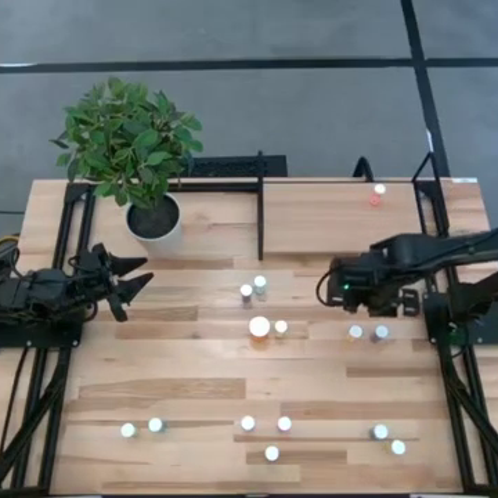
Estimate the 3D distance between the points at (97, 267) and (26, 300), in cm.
15.6
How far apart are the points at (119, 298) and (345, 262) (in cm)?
42.2
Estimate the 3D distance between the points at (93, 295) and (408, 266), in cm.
58.7
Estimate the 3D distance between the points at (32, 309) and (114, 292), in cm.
15.0
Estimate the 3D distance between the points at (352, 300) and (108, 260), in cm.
50.4
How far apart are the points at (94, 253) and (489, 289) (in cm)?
75.6
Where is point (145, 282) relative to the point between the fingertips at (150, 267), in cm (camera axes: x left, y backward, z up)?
0.4, 2.0, -3.0
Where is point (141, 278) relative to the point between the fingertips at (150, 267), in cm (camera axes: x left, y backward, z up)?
1.0, 3.2, -2.1
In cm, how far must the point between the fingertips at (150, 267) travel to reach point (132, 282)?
5.7
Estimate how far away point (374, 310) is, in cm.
93.1
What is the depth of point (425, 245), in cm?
70.2
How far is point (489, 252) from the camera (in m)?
0.67
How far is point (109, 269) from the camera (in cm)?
91.6
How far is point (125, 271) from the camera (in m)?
0.94
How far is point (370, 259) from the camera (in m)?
0.77
